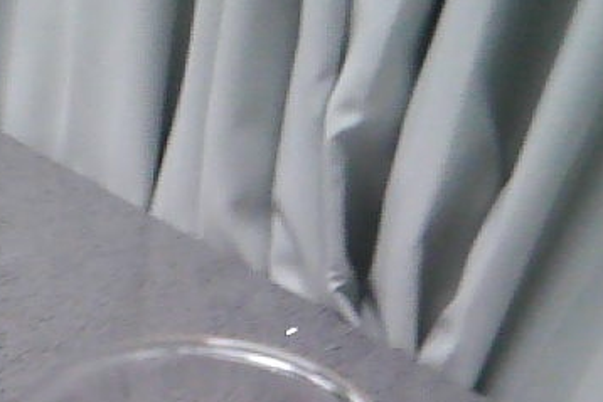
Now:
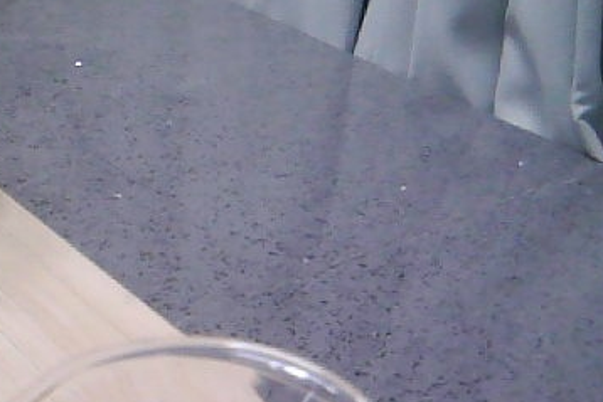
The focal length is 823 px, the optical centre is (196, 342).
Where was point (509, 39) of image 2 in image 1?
[276, 219]
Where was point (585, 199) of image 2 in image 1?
[340, 363]
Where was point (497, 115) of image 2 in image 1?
[272, 279]
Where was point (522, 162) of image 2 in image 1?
[293, 328]
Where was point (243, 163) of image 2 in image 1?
[61, 347]
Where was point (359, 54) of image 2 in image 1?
[155, 214]
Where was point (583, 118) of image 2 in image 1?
[338, 291]
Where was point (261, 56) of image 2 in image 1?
[70, 219]
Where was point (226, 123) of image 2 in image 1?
[44, 301]
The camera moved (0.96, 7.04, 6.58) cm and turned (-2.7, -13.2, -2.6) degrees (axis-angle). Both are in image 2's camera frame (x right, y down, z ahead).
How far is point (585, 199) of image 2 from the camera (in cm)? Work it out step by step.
Match in image 1: (340, 363)
Lens distortion: small
Corrected for the turn = (340, 363) rotated by (2.7, 13.2, 2.6) degrees = (547, 336)
Disparity in y = 336 − 199 = 137 px
Pixels from centre = 336 − 342 = -6 px
Depth = (focal length × move down − pixels from centre × move ahead) / disparity = (823 × 7.04 − (-6) × 6.58) / 137 = (5793.92 − (-39.48)) / 137 = 5833.4 / 137 = 42.6 cm
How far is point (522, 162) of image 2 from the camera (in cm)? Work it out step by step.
Match in image 1: (293, 328)
Lens distortion: small
Corrected for the turn = (293, 328) rotated by (2.7, 13.2, 2.6) degrees = (496, 296)
Disparity in y = 296 − 162 = 134 px
Pixels from centre = 296 − 342 = -46 px
Depth = (focal length × move down − pixels from centre × move ahead) / disparity = (823 × 7.04 − (-46) × 6.58) / 134 = (5793.92 − (-302.68)) / 134 = 6096.6 / 134 = 45.5 cm
